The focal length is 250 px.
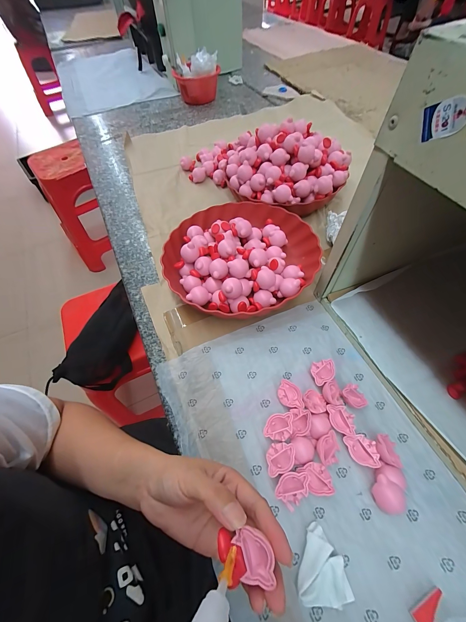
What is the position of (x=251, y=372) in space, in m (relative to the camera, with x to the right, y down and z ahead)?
(0.023, 0.081, 0.324)

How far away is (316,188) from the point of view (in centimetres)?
45.5

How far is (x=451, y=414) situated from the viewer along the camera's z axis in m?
0.282

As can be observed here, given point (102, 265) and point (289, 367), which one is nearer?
point (289, 367)

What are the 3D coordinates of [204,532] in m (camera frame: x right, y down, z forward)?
(-0.024, 0.183, 0.199)

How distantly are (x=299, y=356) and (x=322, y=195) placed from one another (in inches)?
11.94

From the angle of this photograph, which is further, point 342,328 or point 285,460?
point 342,328

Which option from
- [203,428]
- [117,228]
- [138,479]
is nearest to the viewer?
[138,479]

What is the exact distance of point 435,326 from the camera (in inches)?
13.35

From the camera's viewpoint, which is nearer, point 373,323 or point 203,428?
point 203,428

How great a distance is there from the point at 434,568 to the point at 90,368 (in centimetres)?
61.3

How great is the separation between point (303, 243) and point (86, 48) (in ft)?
6.149

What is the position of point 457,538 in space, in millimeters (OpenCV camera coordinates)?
(212, 215, 232)

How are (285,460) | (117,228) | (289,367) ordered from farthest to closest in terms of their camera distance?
1. (117,228)
2. (289,367)
3. (285,460)

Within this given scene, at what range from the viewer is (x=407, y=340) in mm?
333

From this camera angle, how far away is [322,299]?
0.380 metres

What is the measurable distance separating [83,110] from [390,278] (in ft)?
3.618

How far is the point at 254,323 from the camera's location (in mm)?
366

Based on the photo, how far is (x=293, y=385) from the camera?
1.006 feet

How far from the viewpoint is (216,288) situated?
38.0 centimetres

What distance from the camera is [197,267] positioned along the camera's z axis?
0.381 m

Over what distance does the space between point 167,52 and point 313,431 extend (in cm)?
128.2

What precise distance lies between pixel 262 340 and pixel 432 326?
0.751ft
